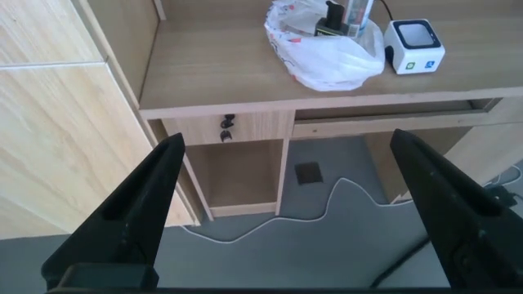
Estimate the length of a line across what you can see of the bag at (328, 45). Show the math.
Actual span ≈ 24.9 cm
Opposite edges: (272, 45), (383, 45)
Span in the image = 383 - 272 = 111 px
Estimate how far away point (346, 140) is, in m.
1.35
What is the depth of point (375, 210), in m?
1.16
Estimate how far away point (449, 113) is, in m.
0.68
